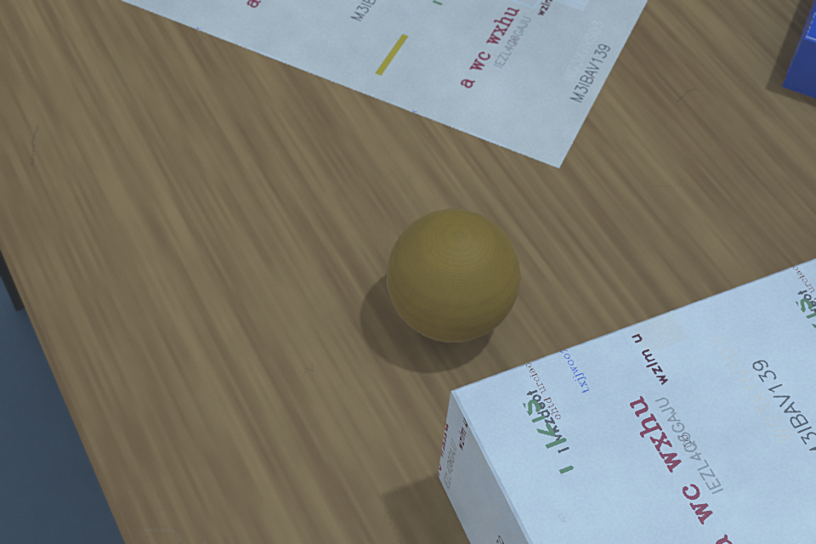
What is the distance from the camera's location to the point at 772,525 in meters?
0.283

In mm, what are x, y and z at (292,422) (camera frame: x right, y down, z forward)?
(-36, 47, 354)

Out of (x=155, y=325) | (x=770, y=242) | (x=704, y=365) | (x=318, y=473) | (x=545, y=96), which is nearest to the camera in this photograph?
(x=704, y=365)

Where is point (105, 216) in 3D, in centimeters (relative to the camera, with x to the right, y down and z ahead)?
(-10.6, -1.9, 39.6)

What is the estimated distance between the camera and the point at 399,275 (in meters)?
0.349

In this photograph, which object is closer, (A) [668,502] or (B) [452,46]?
(A) [668,502]

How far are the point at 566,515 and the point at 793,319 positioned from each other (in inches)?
3.60

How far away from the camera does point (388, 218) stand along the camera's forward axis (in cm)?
40.1

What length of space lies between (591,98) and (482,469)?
19.3 cm

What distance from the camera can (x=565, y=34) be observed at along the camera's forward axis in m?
0.459

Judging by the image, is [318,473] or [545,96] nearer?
[318,473]

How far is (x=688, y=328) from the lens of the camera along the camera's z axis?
1.034 ft

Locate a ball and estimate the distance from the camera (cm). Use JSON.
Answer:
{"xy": [453, 275], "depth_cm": 34.1}

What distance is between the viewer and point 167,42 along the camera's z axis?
0.446 meters

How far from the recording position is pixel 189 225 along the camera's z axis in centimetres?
39.6

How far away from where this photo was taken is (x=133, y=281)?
0.381 m

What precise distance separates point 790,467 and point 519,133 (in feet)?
0.586

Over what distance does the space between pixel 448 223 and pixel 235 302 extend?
0.264 feet
